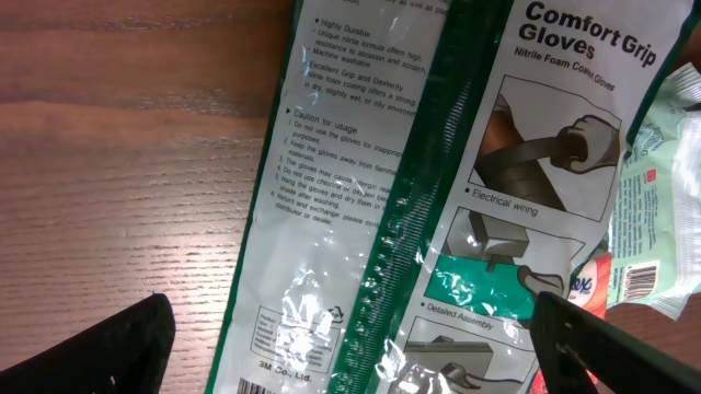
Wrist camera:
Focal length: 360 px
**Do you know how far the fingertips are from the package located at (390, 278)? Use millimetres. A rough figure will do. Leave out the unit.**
45

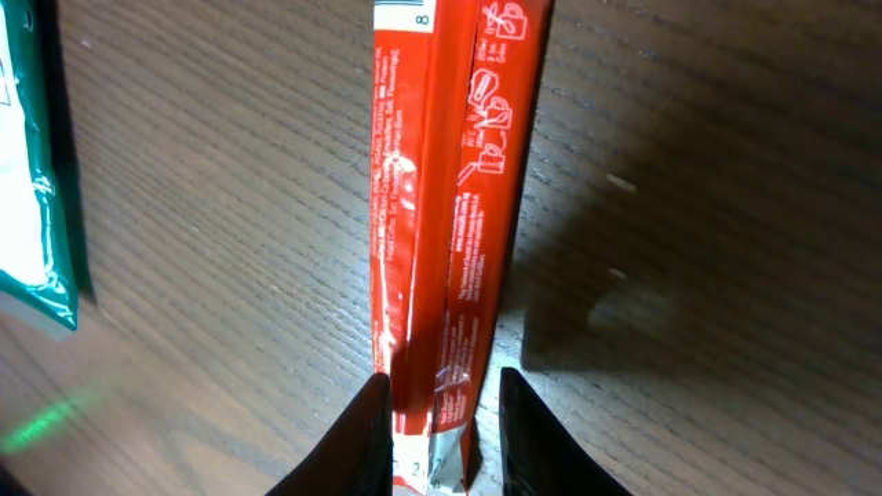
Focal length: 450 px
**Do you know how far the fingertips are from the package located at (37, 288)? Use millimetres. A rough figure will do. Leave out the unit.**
157

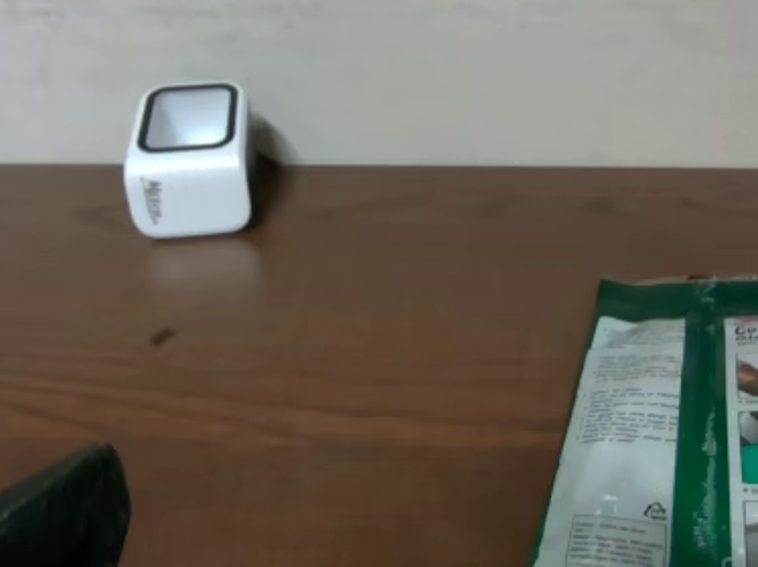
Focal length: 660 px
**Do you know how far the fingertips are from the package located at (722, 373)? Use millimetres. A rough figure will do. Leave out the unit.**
246

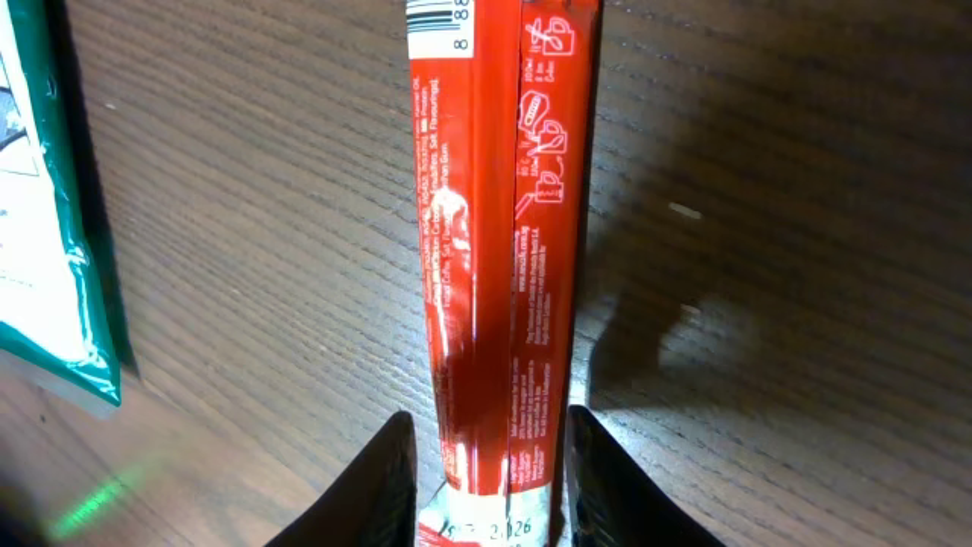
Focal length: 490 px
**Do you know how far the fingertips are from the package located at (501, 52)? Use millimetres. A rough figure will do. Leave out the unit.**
71

